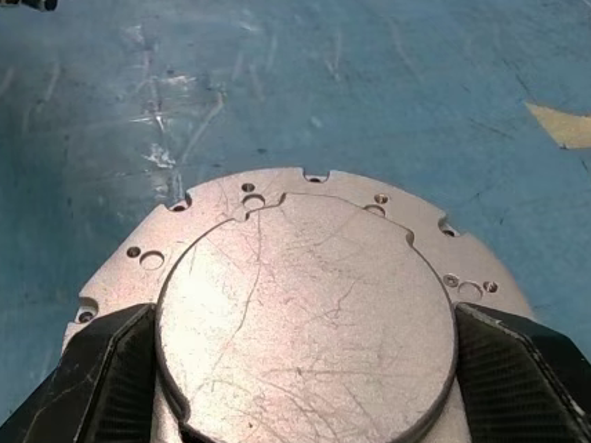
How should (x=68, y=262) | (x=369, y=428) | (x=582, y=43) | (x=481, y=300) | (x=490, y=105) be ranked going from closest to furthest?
(x=369, y=428)
(x=481, y=300)
(x=68, y=262)
(x=490, y=105)
(x=582, y=43)

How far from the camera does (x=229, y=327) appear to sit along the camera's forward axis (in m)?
0.094

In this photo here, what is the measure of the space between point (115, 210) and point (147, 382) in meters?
0.097

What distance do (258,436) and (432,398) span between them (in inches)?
1.15

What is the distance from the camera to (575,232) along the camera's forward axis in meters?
0.177

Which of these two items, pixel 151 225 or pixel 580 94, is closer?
pixel 151 225

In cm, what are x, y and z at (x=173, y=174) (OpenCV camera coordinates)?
(-4.1, -1.6, 18.3)

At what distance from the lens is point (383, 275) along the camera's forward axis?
104mm

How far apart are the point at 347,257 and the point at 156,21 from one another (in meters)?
0.181

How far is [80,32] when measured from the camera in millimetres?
235

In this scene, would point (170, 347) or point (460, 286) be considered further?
point (460, 286)

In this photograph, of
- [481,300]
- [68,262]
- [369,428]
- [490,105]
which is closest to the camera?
[369,428]

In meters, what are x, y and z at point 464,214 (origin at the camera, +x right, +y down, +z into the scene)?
(0.053, -0.002, 0.178)

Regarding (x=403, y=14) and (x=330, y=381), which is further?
(x=403, y=14)

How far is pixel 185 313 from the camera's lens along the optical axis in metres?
0.095

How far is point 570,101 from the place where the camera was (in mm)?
221

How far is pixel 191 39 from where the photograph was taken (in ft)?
0.768

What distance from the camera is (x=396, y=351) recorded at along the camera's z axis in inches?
3.68

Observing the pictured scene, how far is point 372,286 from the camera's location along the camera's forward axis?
10.3cm

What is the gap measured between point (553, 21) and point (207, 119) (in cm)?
16.6

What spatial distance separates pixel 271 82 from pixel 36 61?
0.099m

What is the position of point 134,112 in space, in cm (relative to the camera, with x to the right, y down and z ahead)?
(-6.0, -4.1, 20.2)

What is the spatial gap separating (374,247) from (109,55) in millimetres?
166
